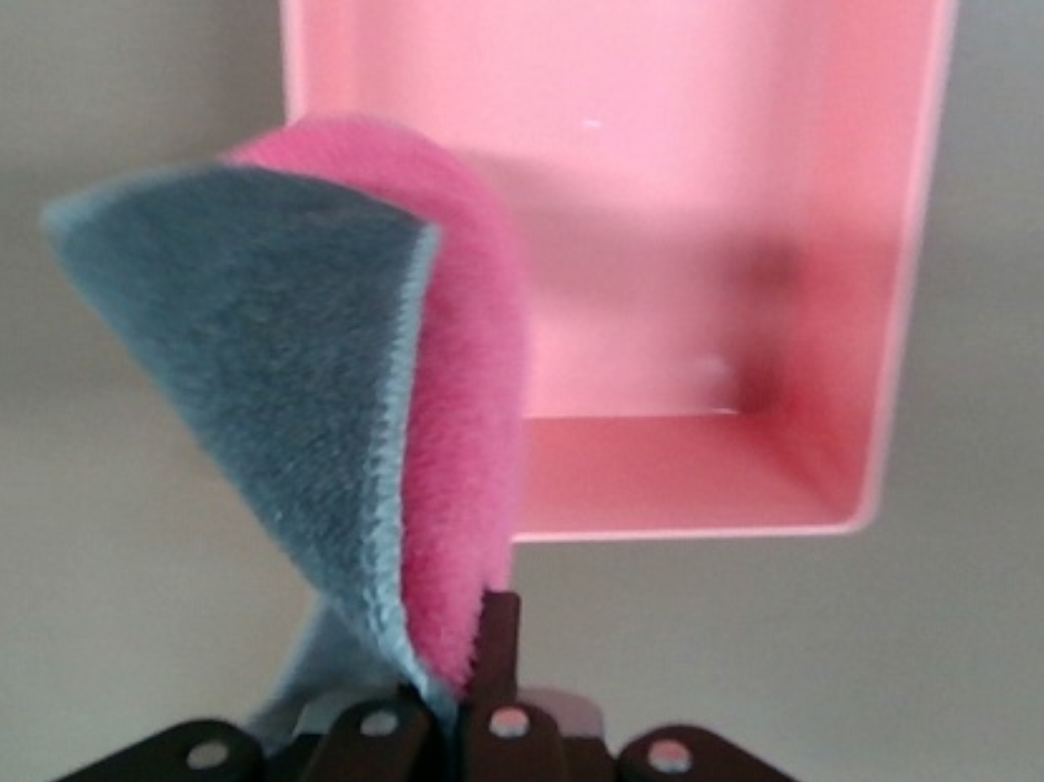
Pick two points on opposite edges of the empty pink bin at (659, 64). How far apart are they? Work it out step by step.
Physical size ≈ 24.4 cm
Edge pixels: (288, 113), (939, 113)
Size in pixels = 939 - 288 = 651 px
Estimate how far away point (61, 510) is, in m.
0.493
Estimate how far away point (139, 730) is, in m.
0.538
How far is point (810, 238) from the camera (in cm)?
47.7
